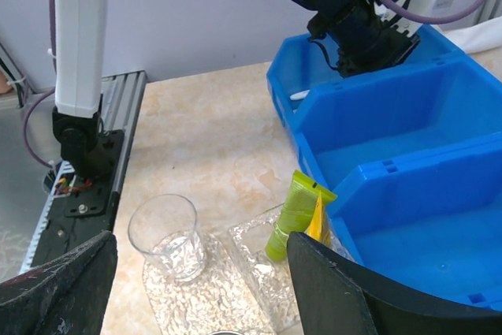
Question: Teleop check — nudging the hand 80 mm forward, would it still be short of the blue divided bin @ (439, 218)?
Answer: yes

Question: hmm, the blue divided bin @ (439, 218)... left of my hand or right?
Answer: right

